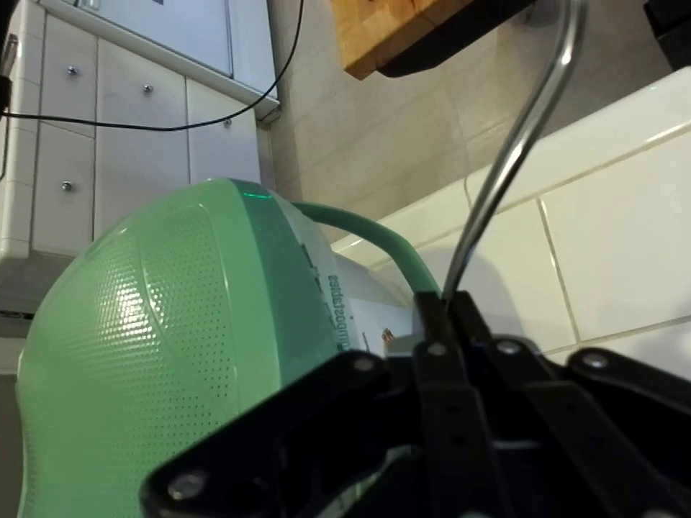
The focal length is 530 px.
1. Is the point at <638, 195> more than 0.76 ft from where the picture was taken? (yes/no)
yes
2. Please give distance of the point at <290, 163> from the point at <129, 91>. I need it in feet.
2.1 ft
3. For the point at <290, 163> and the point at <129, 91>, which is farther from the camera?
the point at <290, 163>
